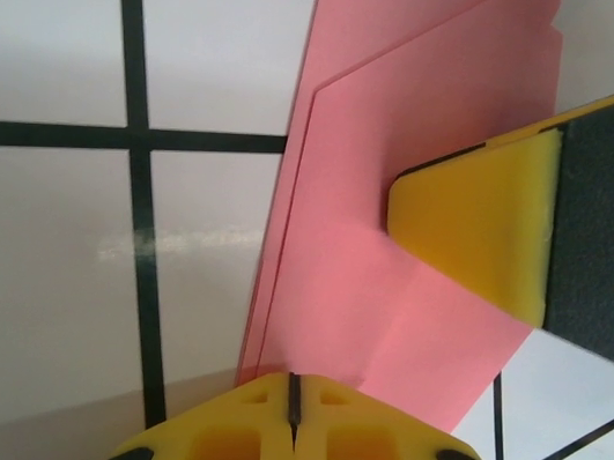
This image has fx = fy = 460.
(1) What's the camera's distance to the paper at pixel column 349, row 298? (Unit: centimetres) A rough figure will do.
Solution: About 11 cm from the camera.
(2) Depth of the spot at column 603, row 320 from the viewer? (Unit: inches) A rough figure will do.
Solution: The depth is 3 in.
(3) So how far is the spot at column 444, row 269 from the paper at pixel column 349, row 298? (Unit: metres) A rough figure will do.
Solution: Straight line: 0.02 m.
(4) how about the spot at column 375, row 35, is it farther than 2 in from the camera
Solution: Yes.
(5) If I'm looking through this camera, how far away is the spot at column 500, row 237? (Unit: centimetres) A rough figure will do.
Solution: I'd say 8 cm.
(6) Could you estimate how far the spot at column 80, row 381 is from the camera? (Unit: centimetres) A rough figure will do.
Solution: The spot at column 80, row 381 sits about 7 cm away.
